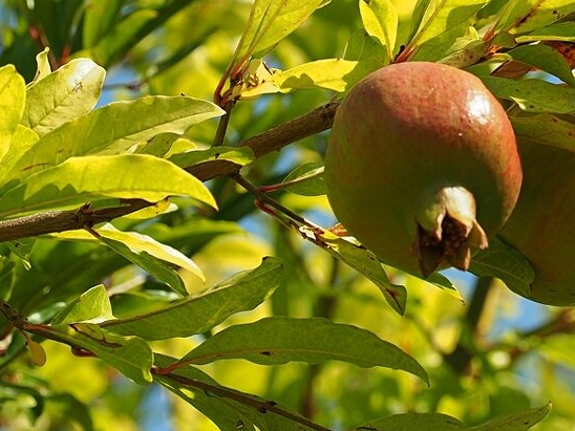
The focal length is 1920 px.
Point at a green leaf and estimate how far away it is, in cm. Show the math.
Location: (303, 345)
Edge pixels: (185, 354), (422, 367)
Apparent size = √((422 - 185)² + (367 - 354)²) = 237 px
Physical size ≈ 7.4 cm
Distance from the camera = focal length · physical size / apparent size = 1920 · 7.4 / 237 = 59.9 cm
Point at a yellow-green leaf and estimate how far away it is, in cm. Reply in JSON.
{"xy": [100, 184], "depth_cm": 53.5}
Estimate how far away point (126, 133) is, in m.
0.56
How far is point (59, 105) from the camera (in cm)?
57.8
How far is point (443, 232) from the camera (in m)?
0.53
